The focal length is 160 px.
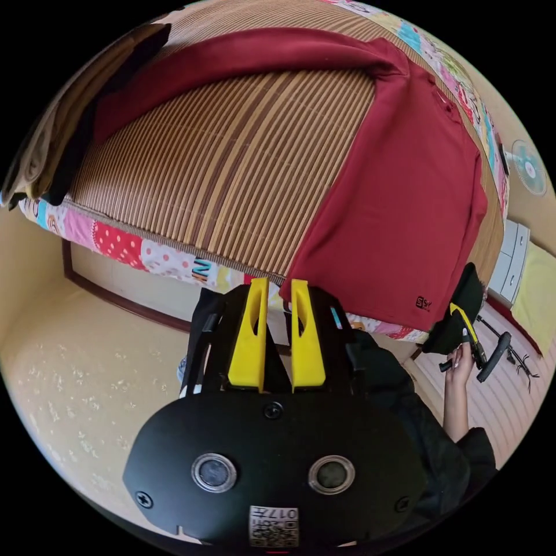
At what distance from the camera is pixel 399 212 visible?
26.5cm

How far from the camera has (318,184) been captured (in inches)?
8.94

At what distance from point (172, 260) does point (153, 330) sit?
1.213 meters

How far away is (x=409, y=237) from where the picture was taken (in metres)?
0.293

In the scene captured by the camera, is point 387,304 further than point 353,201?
Yes

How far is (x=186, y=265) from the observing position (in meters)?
0.236

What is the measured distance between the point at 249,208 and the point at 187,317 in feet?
4.224

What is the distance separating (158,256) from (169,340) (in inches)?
45.41

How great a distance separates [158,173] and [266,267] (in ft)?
0.769

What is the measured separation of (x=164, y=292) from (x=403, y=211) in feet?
4.681

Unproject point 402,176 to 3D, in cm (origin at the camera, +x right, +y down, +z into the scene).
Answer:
(24.6, -21.8, 23.4)

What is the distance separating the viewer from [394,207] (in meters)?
0.259

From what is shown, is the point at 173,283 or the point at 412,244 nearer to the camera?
the point at 412,244

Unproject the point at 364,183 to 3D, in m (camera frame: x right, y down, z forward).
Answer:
(0.145, -0.175, 0.231)

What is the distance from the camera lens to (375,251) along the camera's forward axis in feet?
0.952

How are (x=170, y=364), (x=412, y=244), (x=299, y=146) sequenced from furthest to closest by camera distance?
(x=170, y=364) → (x=412, y=244) → (x=299, y=146)

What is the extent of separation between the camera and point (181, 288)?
1083 mm

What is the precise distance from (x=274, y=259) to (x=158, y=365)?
3.748 feet

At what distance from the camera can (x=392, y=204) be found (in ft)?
0.839

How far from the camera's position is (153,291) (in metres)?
1.049

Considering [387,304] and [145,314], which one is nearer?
[387,304]

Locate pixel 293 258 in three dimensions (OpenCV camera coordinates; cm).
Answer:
(2.1, -4.4, 27.1)

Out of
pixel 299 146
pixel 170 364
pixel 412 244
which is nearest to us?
pixel 299 146
